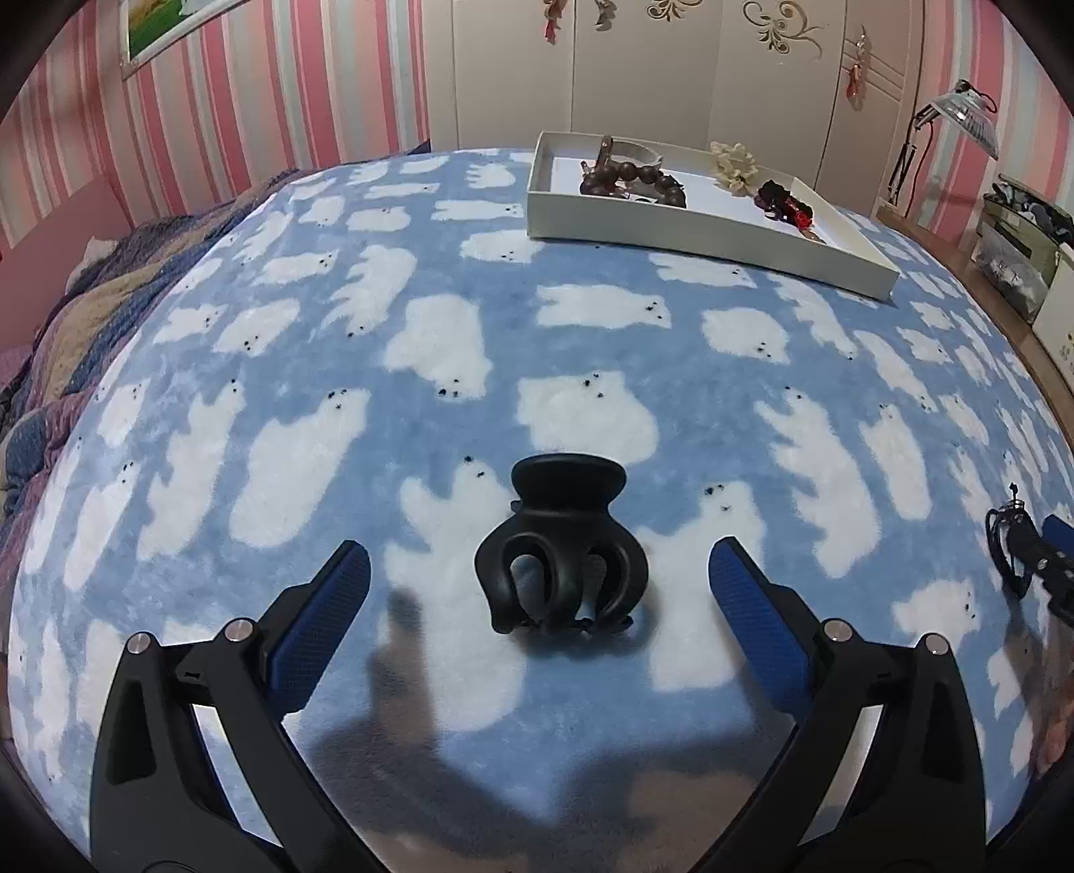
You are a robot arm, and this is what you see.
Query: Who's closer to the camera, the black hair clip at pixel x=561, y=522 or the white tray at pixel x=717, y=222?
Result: The black hair clip
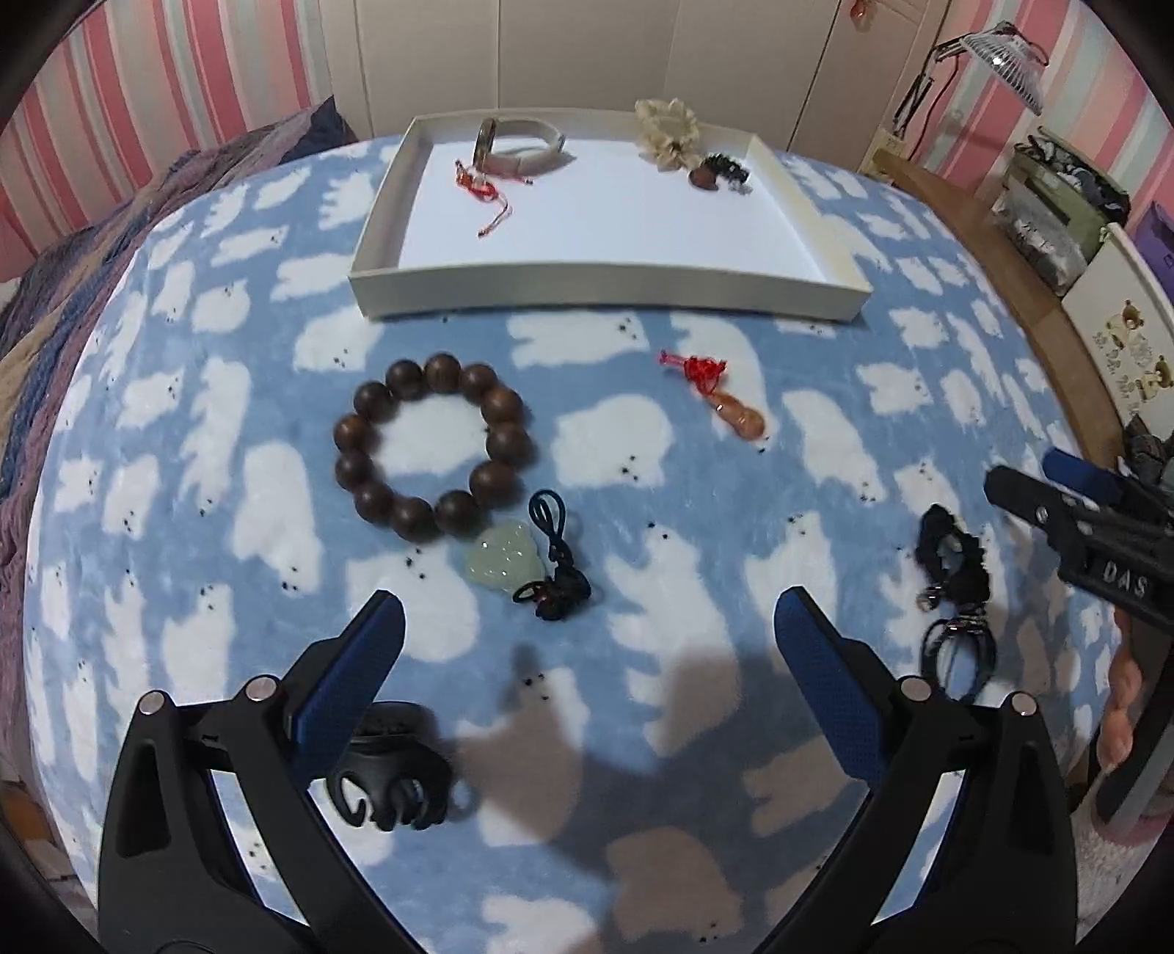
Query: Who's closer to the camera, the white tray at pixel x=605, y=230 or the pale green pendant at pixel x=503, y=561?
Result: The pale green pendant
